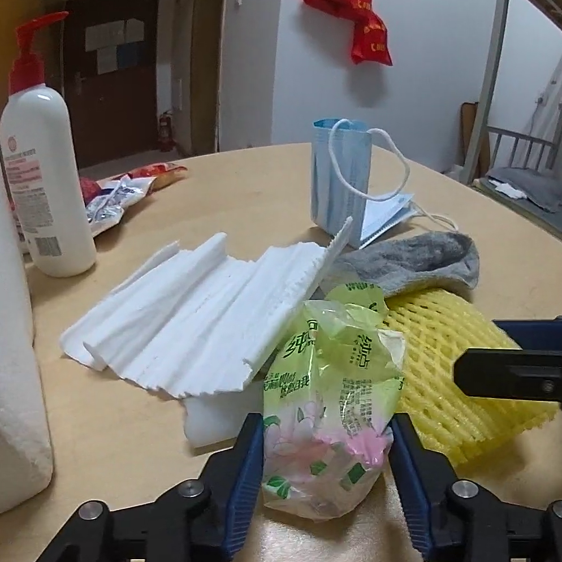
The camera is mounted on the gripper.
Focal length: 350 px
How broad is the crinkled green plastic tissue packet at (329, 414)?
Answer:
4.3 cm
Between the crinkled green plastic tissue packet at (329, 414) and the round pale wooden table at (324, 561), how far is it?
Answer:
5.7 cm
